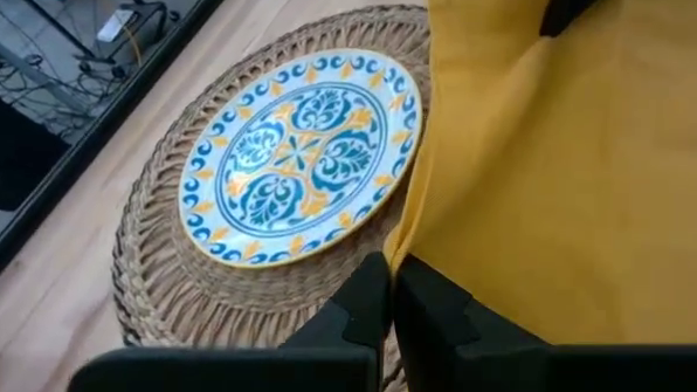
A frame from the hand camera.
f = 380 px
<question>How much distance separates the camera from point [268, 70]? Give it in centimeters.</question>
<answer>40.8 centimeters</answer>
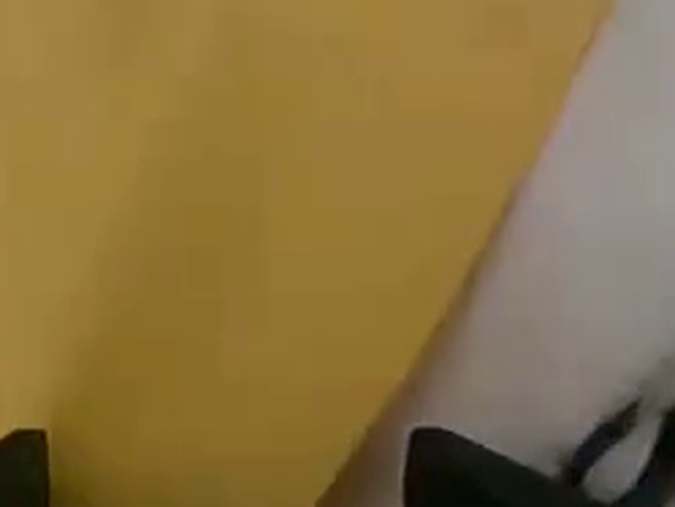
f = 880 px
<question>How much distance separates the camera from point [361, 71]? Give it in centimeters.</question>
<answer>12.6 centimeters</answer>
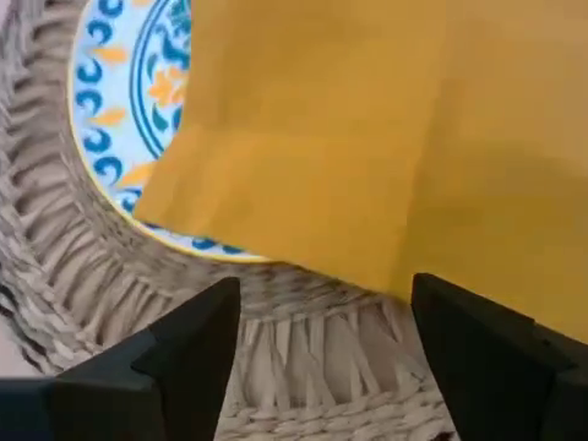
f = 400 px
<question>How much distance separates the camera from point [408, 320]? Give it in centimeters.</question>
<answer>15.2 centimeters</answer>
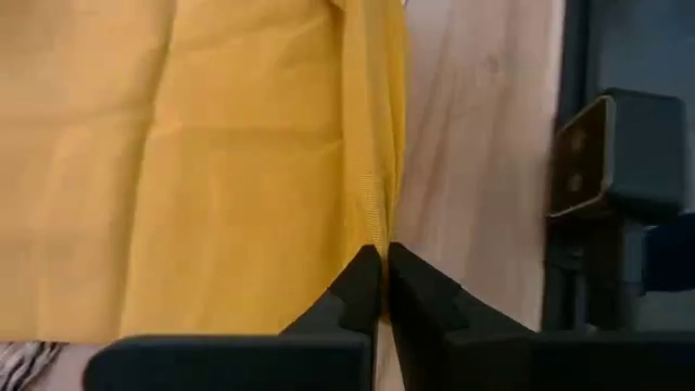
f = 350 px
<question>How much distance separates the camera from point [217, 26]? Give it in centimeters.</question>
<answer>21.9 centimeters</answer>
